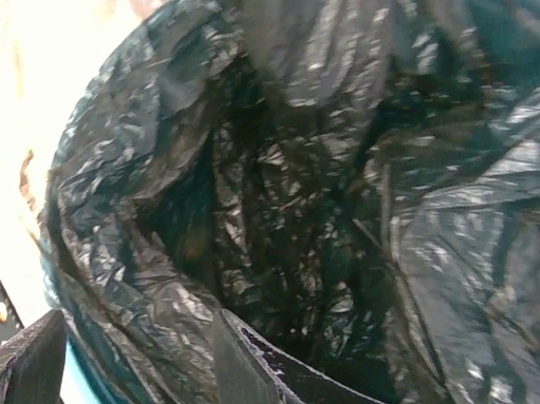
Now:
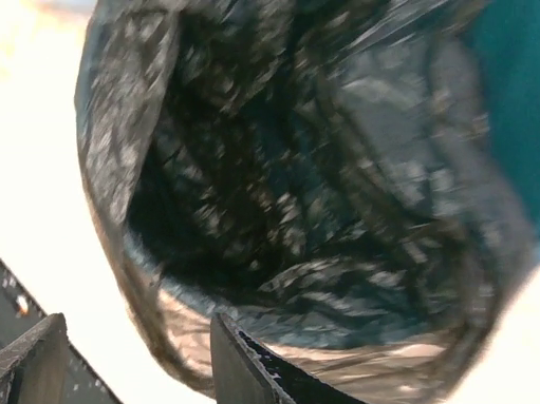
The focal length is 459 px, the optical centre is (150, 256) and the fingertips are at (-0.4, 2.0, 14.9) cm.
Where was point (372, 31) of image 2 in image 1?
[453, 188]
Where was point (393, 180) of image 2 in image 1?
[437, 356]
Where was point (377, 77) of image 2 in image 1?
[444, 244]
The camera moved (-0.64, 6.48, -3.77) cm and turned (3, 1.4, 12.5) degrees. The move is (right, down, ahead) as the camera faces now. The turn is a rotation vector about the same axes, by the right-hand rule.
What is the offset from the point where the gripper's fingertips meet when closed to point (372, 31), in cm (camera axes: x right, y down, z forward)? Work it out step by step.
In image 1: (453, 188)
Lens distortion: small
Without the rotation = (453, 188) rotated by (-3, -1.4, -12.5) degrees = (416, 152)
Parallax in y = 152 − 31 = 121 px
Pixels from centre = 152 − 256 = -104 px
Depth = (focal length × move down − pixels from centre × move ahead) ÷ parallax = (459 × 6.48 − (-104) × (-3.77)) ÷ 121 = (2974.32 − 392.08) ÷ 121 = 2582.24 ÷ 121 = 21.3 cm
Right of the camera ≈ 10.5 cm
Down from the camera ≈ -10.6 cm
Offset = (right, down, depth) − fingertips = (10.5, -10.6, 21.3) − (-0.4, 2.0, 14.9) = (10.9, -12.6, 6.4) cm
Would closing now pinch that exact spot? no
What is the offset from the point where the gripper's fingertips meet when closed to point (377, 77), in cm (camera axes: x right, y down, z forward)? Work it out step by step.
In image 1: (444, 244)
Lens distortion: small
Without the rotation = (444, 244) rotated by (-3, -1.4, -12.5) degrees = (421, 207)
Parallax in y = 207 − 77 = 130 px
Pixels from centre = 207 − 256 = -49 px
Depth = (focal length × move down − pixels from centre × move ahead) ÷ parallax = (459 × 6.48 − (-49) × (-3.77)) ÷ 130 = (2974.32 − 184.73) ÷ 130 = 2789.59 ÷ 130 = 21.5 cm
Right of the camera ≈ 10.8 cm
Down from the camera ≈ -8.5 cm
Offset = (right, down, depth) − fingertips = (10.8, -8.5, 21.5) − (-0.4, 2.0, 14.9) = (11.2, -10.5, 6.6) cm
Would closing now pinch that exact spot? no
